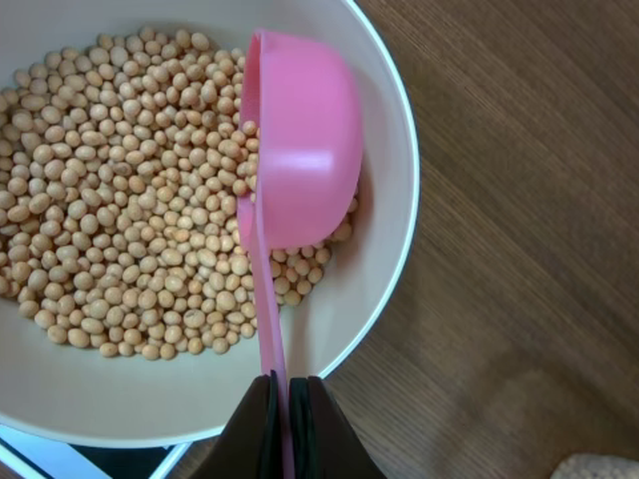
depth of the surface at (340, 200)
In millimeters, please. 130 millimeters
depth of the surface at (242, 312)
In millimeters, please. 175 millimeters
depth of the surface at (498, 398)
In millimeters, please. 255 millimeters
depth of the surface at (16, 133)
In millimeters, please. 156 millimeters
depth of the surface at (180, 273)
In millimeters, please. 171 millimeters
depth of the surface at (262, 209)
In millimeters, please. 128 millimeters
